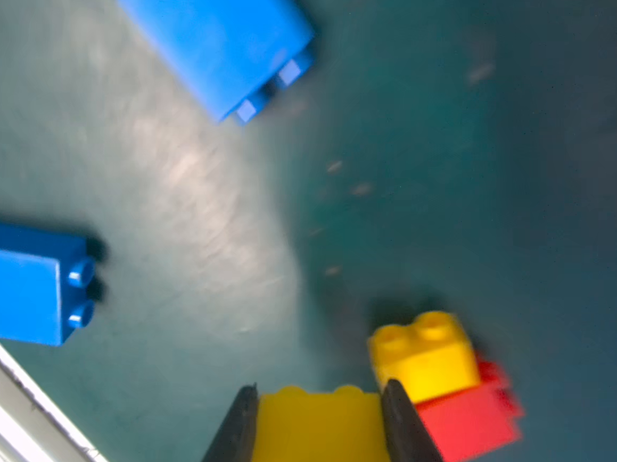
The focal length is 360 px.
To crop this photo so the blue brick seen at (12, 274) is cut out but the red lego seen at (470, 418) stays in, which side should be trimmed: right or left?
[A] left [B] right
A
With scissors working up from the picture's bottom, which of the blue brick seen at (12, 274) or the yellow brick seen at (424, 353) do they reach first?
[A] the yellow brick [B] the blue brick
A
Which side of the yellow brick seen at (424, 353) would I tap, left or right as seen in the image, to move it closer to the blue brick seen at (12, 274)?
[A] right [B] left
A
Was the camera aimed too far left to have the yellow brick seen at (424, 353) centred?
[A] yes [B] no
A
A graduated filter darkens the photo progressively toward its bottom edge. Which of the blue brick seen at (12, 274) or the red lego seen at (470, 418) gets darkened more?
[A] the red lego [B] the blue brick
A
